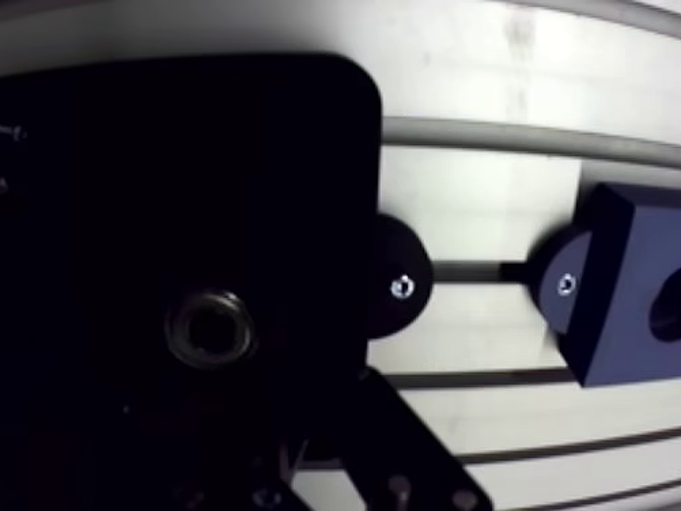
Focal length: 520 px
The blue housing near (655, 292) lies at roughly 0.17 m from the camera.
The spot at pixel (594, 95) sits 0.16 m from the camera.
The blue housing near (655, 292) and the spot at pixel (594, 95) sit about 0.07 m from each other.
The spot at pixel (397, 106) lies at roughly 0.16 m from the camera.
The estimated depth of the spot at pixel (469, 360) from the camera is 0.20 m.
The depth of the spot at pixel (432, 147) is 0.17 m.
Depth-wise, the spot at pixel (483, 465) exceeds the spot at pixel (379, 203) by 0.06 m.
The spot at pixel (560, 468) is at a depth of 0.24 m.
